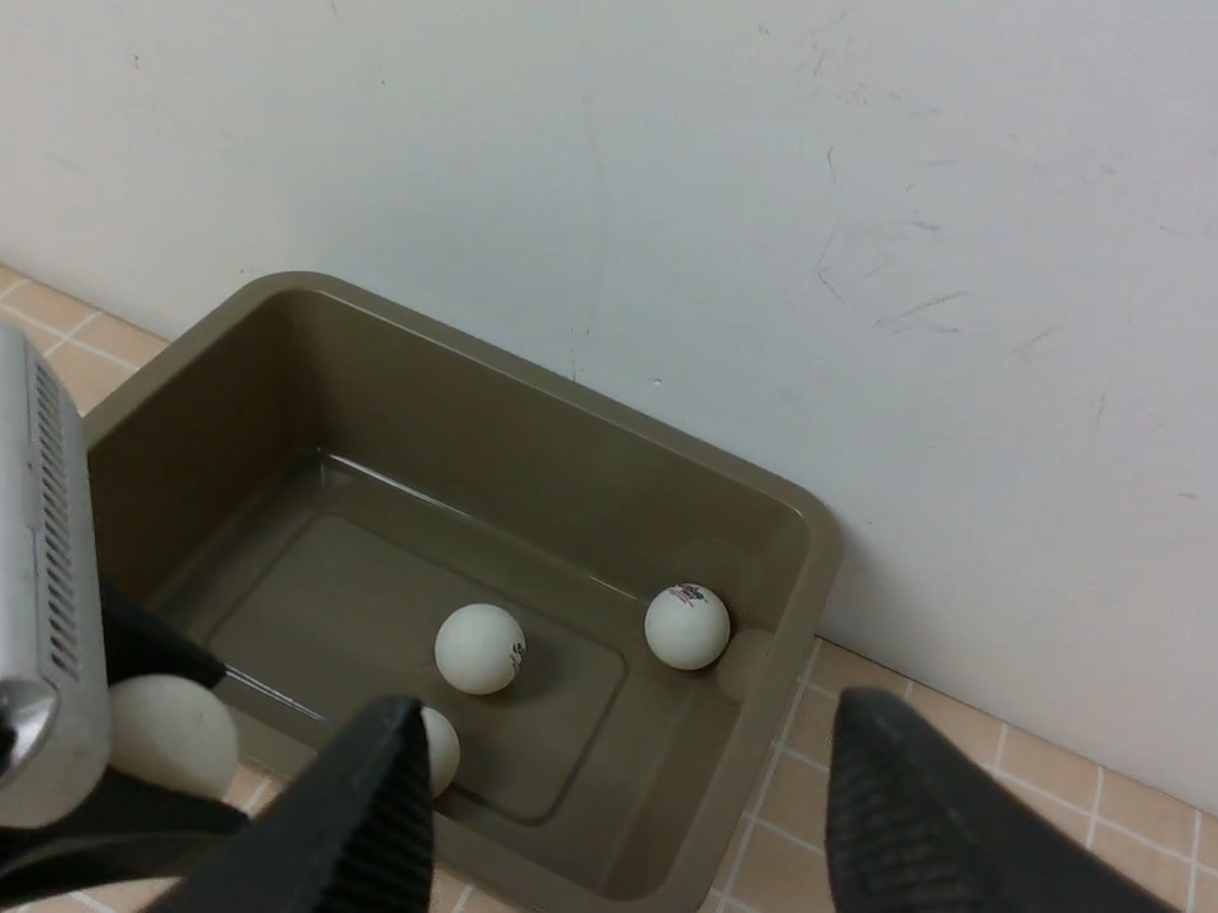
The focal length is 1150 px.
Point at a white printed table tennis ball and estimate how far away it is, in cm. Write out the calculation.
Pixel: (482, 635)
Opposite edges: (458, 689), (499, 607)
Apparent size = √((499 - 458)² + (689 - 607)²) = 92 px
Physical size ≈ 4.0 cm
Distance from the camera = focal length × physical size / apparent size = 1150 × 4.0 / 92 = 50.0 cm
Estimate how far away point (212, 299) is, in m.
0.608
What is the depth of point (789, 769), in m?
0.529
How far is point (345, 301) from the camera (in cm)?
54.6
